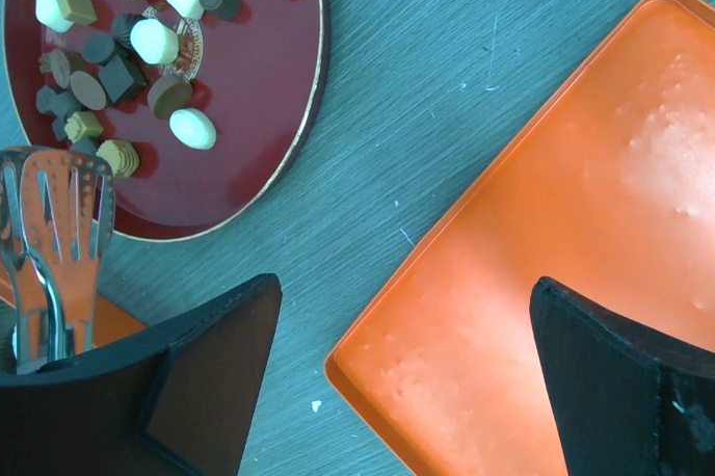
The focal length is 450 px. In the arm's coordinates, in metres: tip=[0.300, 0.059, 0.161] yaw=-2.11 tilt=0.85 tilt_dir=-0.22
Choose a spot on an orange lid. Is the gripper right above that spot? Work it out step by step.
Orange lid: pixel (652, 185)
Going straight down, the gripper lands at: (484, 243)
Offset right in the picture: about 0.096 m
Offset up in the picture: about 0.036 m
Picture right, in the arm's axes = (cos(yaw), sin(yaw)) = (cos(-2.11), sin(-2.11)) = (-0.513, -0.858)
Picture up, in the arm's axes = (-sin(yaw), cos(yaw)) = (0.858, -0.513)
Move = offset right * picture right + offset up * picture up = 0.096 * (-0.513, -0.858) + 0.036 * (0.858, -0.513) = (-0.018, -0.101) m
Goal = tip + move = (0.300, 0.059) + (-0.018, -0.101) = (0.282, -0.042) m
Length of the move = sqrt((-0.018)^2 + (-0.101)^2) = 0.103 m
Lined up (within 0.02 m)? 0.103 >= 0.02, so no
